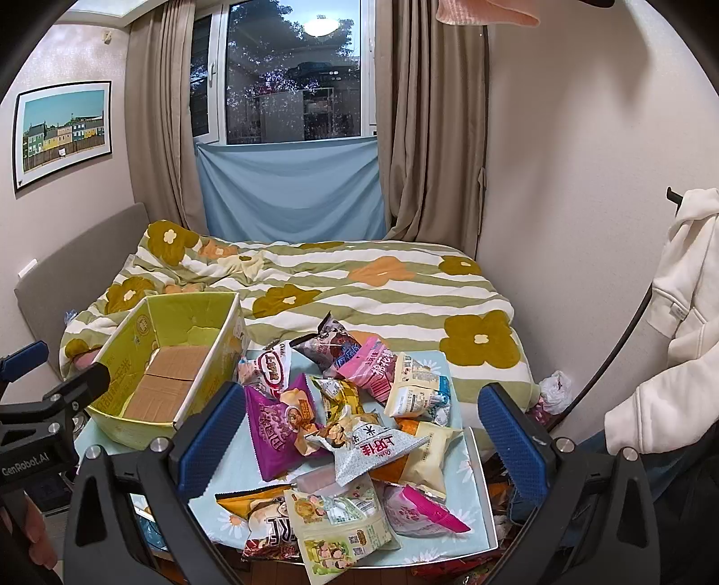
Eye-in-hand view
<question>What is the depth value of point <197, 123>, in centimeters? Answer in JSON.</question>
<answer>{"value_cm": 123.3}</answer>
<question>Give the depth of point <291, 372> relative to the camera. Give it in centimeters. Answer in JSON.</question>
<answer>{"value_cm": 49.3}</answer>
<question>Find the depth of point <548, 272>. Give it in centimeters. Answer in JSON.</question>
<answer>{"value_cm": 84.6}</answer>
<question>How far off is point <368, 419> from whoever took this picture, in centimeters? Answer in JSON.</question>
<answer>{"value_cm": 33.1}</answer>
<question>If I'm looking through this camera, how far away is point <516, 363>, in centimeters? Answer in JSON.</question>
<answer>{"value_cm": 70.8}</answer>
